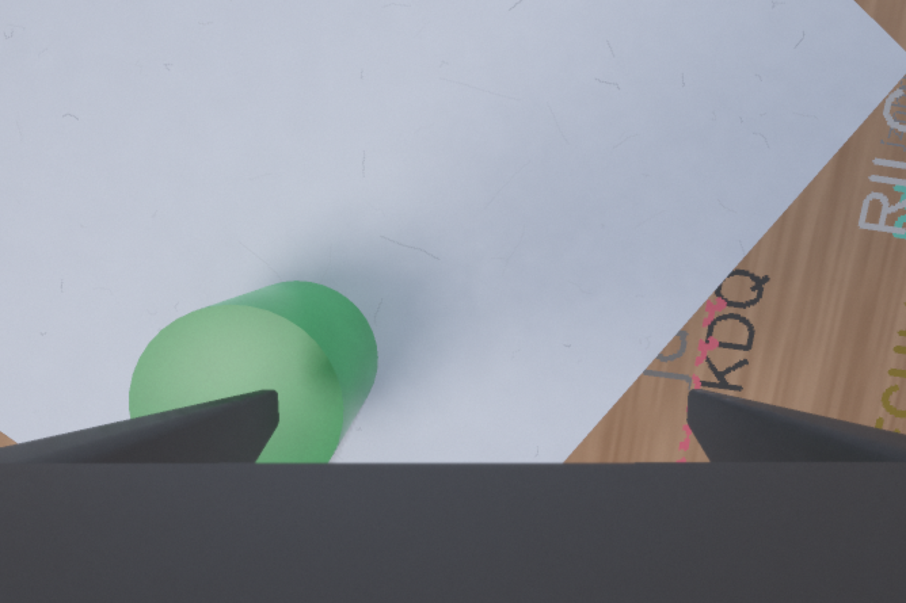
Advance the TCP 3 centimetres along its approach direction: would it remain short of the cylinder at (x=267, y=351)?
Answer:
no
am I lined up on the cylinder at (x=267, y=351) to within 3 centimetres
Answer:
no
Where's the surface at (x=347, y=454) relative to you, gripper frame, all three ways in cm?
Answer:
left: 4.9 centimetres / down: 4.2 centimetres / forward: 6.1 centimetres
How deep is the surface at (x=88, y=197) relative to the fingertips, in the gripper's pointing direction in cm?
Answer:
approximately 6.1 centimetres
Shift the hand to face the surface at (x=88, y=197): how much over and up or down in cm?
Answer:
left: 13.1 centimetres / up: 4.9 centimetres
